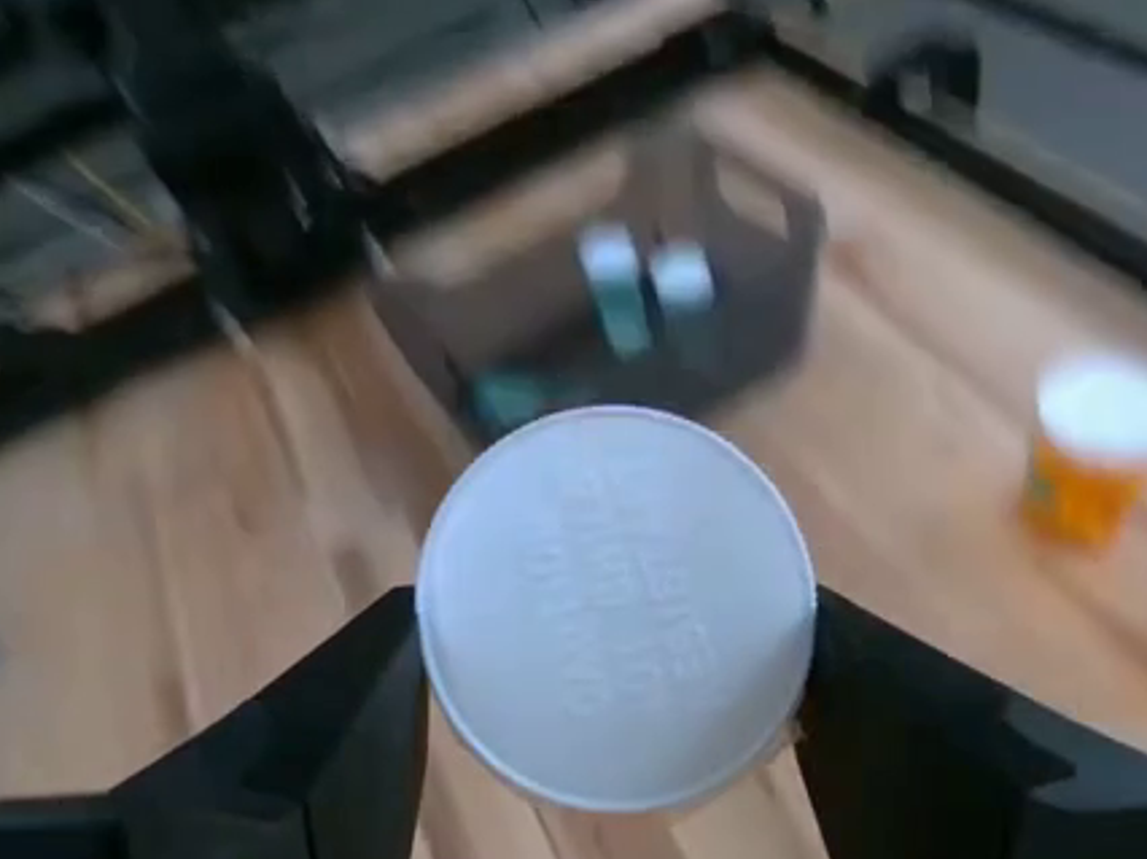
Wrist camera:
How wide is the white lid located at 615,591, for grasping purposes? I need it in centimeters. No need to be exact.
4cm
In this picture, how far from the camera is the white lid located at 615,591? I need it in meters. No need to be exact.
0.10m
